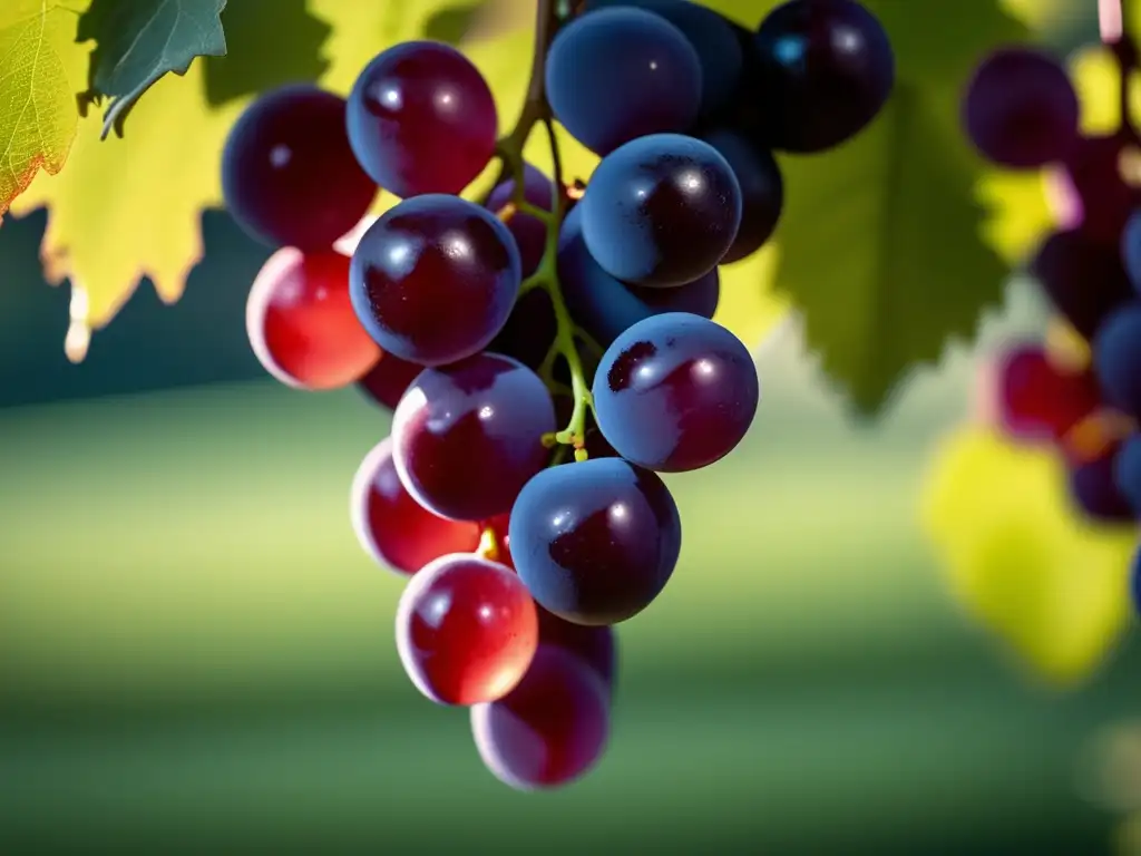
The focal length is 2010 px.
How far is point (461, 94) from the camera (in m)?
0.229
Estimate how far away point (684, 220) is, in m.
0.211
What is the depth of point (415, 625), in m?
0.228
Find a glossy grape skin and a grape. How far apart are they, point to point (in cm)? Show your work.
Glossy grape skin: at (595, 540), depth: about 20.4 cm
Grape: at (435, 279), depth: about 21.6 cm
Difference across the image: about 3.2 cm
Depth difference = 21.6 - 20.4 = 1.2 cm
Total distance = sqrt(difference across the image^2 + depth difference^2) = sqrt(3.2^2 + 1.2^2) = 3.4 cm
